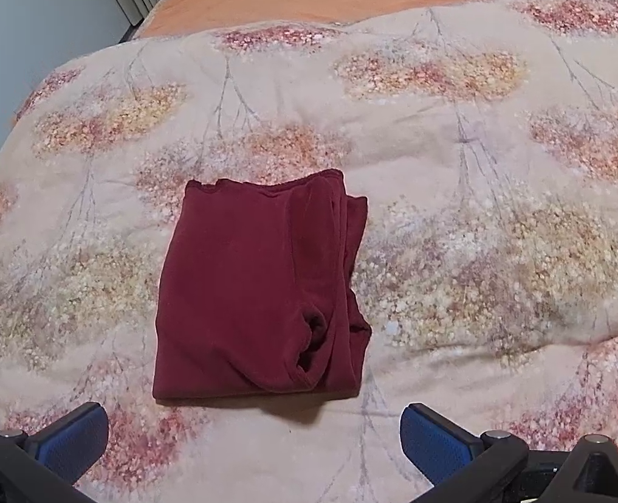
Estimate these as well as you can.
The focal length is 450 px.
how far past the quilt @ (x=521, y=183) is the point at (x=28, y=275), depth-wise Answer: 0.076m
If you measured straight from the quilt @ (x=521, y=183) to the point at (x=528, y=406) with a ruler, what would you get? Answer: 0.248m
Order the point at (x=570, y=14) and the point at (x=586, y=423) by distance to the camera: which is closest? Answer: The point at (x=586, y=423)
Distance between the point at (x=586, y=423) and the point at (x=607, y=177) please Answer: 0.289m
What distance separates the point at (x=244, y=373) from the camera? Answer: 0.387m
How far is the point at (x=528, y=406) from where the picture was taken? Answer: 0.368m
